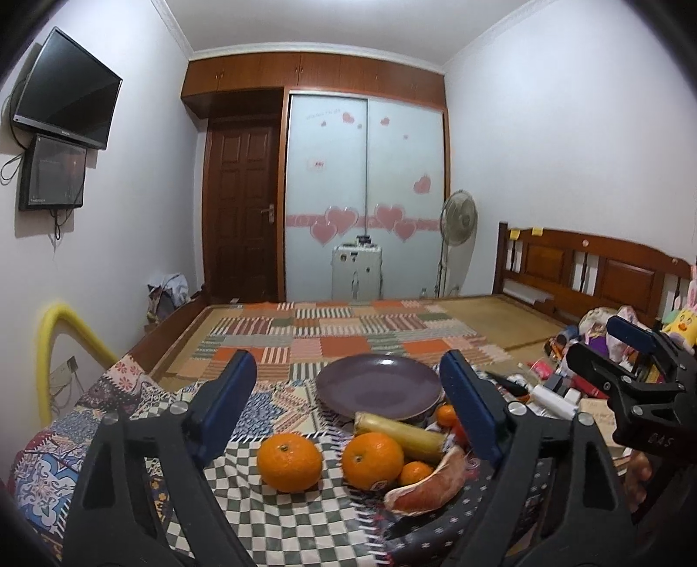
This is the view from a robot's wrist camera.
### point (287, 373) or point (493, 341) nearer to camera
point (287, 373)

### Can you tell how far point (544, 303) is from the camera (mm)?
1276 mm

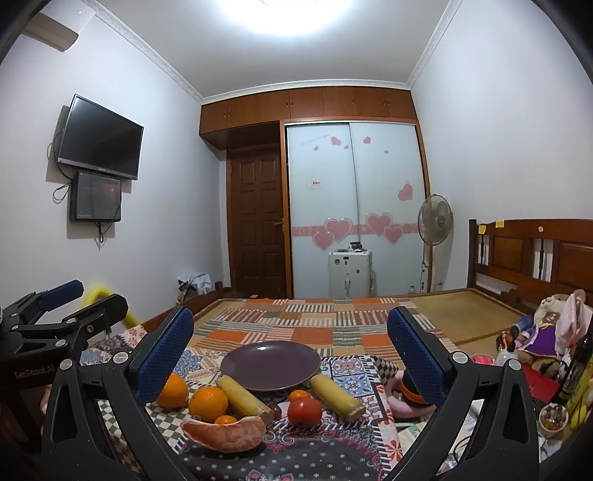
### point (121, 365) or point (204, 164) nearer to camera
point (121, 365)

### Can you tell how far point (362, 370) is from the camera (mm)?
384 mm

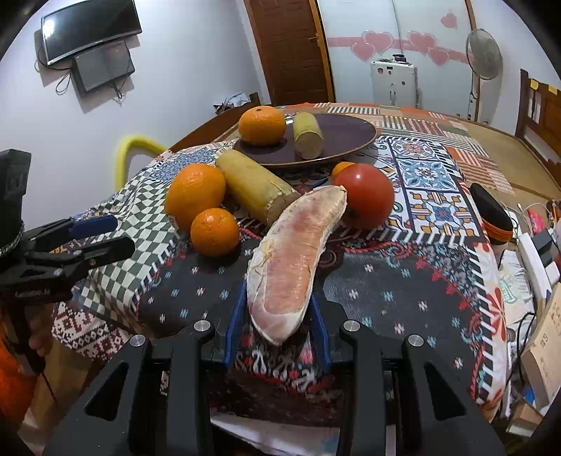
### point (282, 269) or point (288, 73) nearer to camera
point (282, 269)

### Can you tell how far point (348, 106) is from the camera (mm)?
1031 mm

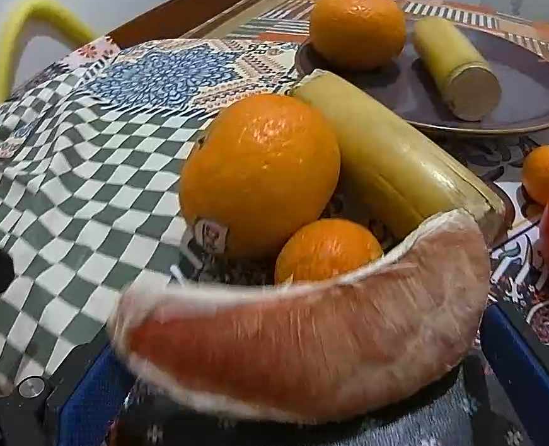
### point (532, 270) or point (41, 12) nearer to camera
point (532, 270)

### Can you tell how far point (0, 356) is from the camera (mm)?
130 mm

